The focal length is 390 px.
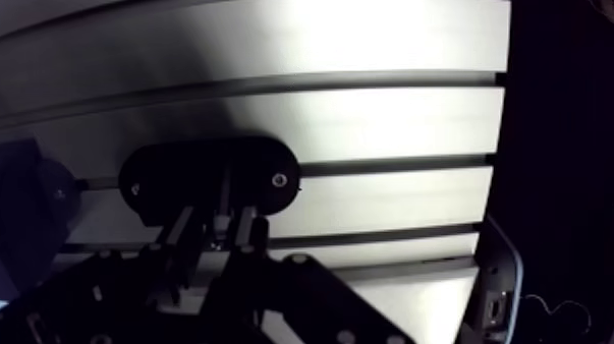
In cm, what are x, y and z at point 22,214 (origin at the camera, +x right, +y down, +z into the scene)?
(-16.4, 2.3, 18.1)

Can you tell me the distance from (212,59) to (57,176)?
12.3 centimetres

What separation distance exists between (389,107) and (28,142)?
21.5 cm

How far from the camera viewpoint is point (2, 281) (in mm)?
163

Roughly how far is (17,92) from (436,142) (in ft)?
0.822

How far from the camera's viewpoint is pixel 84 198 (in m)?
0.221

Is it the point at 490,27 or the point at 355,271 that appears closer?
the point at 490,27

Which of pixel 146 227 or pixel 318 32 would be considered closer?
pixel 318 32

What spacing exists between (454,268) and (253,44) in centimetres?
19.0

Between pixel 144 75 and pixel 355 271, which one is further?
pixel 355 271

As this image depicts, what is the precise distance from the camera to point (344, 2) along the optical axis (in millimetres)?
176

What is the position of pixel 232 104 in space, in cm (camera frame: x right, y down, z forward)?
(-3.8, -3.5, 19.8)

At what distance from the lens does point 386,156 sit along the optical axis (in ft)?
0.706

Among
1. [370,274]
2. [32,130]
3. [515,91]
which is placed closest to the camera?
[32,130]

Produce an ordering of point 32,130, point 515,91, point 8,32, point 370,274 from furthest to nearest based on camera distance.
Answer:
point 515,91 → point 370,274 → point 32,130 → point 8,32

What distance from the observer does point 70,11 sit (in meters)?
0.167

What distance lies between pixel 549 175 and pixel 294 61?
1498 mm

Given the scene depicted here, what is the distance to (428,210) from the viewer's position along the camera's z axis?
0.233 meters

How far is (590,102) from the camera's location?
1.192m

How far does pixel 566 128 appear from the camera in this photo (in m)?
1.243

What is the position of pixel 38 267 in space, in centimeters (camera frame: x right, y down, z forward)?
(-16.2, 5.7, 18.9)

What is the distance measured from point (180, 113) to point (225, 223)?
6.7 centimetres

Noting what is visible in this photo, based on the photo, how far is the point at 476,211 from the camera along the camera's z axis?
23.5 centimetres
